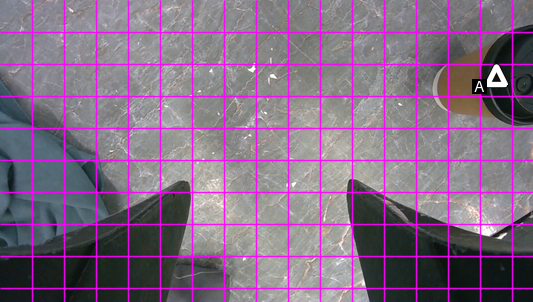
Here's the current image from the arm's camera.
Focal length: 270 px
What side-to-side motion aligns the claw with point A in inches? 8.0 inches right
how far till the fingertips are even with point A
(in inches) about 4.8 inches
